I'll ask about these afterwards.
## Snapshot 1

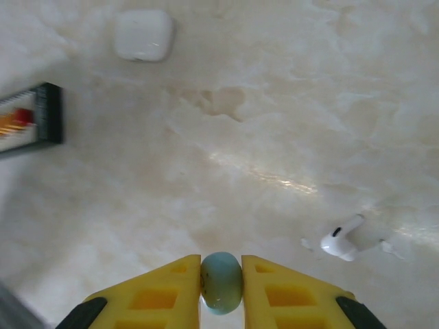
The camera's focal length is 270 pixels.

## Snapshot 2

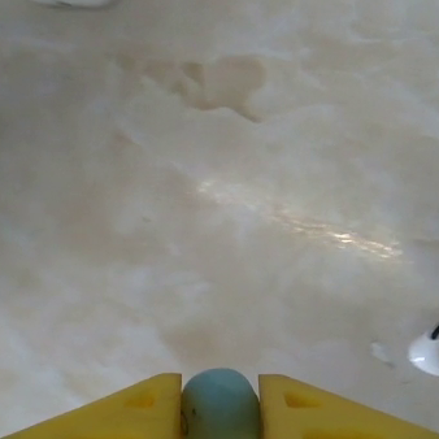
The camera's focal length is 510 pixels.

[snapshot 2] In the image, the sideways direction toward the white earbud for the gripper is right.
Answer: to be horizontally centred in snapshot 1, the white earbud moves left.
